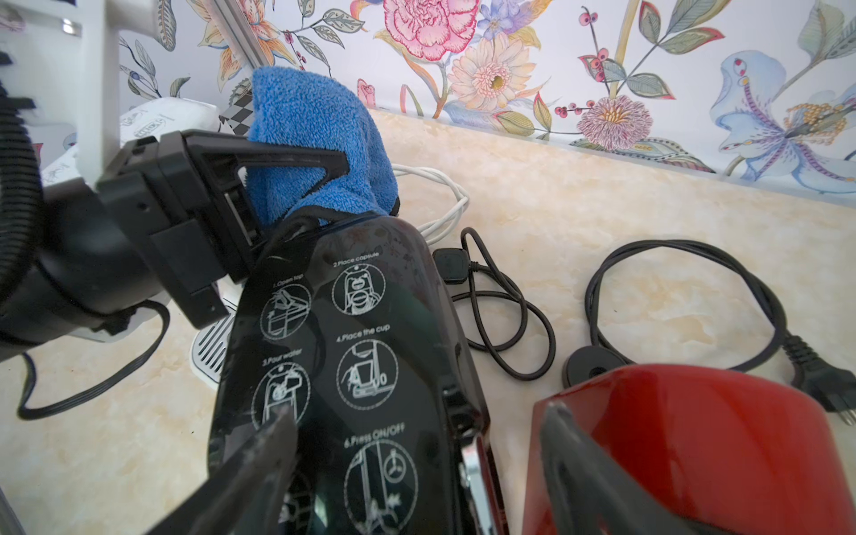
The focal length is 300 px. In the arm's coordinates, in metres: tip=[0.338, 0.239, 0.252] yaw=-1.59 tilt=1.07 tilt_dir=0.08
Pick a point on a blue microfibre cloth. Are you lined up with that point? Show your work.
Blue microfibre cloth: pixel (310, 112)
Spot straight below the gripper: (420, 427)
Offset right in the picture ≈ -0.062 m
Offset up in the picture ≈ 0.147 m
Picture right, in the arm's axes = (cos(yaw), sin(yaw)) = (cos(-1.59), sin(-1.59)) = (-0.019, -1.000)
Picture up, in the arm's axes = (-sin(yaw), cos(yaw)) = (1.000, -0.019)
Move = offset right * picture right + offset up * picture up = -0.062 * (-0.019, -1.000) + 0.147 * (1.000, -0.019) = (0.148, 0.059) m
Target = tip + move = (0.338, 0.239) + (0.148, 0.059) = (0.486, 0.298) m
Distance to move = sqrt(0.148^2 + 0.059^2) = 0.159 m
Lined up (within 0.02 m)? 0.159 >= 0.02, so no
